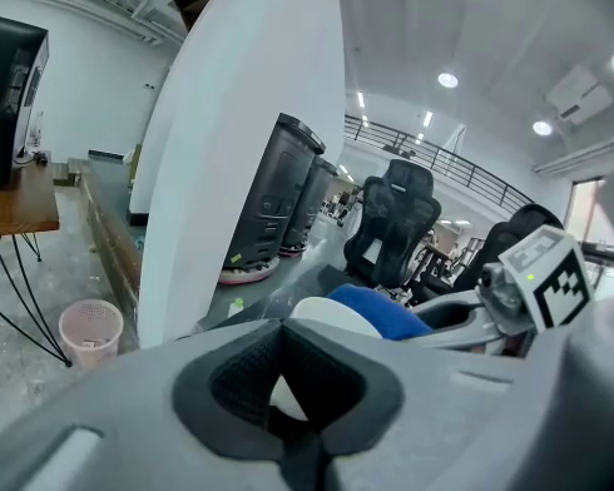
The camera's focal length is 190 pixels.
<question>So how far away from us is the spot at <164, 271> in this picture in millimeters?</question>
<answer>Looks like 514 mm.</answer>
<question>With the spot at <260, 214> as zero, what's the depth of the spot at <365, 113> in millimeters?</question>
<answer>It's 4802 mm farther away.</answer>
<question>From this vantage point, how far off is the spot at <243, 233> in millimeters?</question>
<answer>The depth is 1004 mm.</answer>
<question>How far apart, point to point, are the spot at <243, 233> and the spot at <260, 214> in millimeters?</question>
<answer>Just about 140 mm.</answer>
<question>Where along the depth axis is the spot at <176, 88>, counting from the camera in millimeters?</question>
<answer>803 mm.</answer>
<question>What's the spatial distance between the spot at <365, 113> and the spot at <176, 88> in millimeters?</question>
<answer>They're about 6924 mm apart.</answer>
